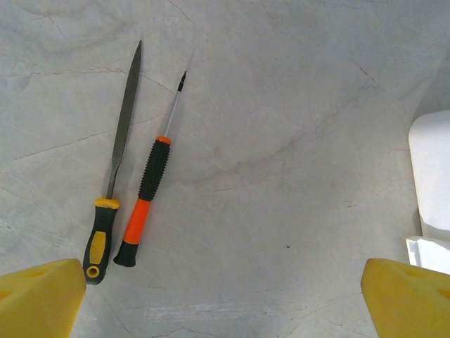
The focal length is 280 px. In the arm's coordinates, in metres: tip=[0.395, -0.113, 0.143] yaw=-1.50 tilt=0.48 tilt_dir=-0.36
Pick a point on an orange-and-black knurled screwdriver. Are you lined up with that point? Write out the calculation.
Orange-and-black knurled screwdriver: pixel (157, 162)
Where the gripper would land: (188, 213)
Offset right in the picture ≈ -0.022 m
Offset up in the picture ≈ 0.040 m
Picture right, in the arm's axes = (cos(yaw), sin(yaw)) = (cos(-1.50), sin(-1.50)) = (0.071, -0.997)
Picture up, in the arm's axes = (-sin(yaw), cos(yaw)) = (0.997, 0.071)
Move = offset right * picture right + offset up * picture up = -0.022 * (0.071, -0.997) + 0.040 * (0.997, 0.071) = (0.038, 0.025) m
New position = tip + move = (0.395, -0.113) + (0.038, 0.025) = (0.433, -0.088) m
Length of the move = sqrt(0.038^2 + 0.025^2) = 0.045 m
Lined up (within 0.02 m)? 0.045 >= 0.02, so no
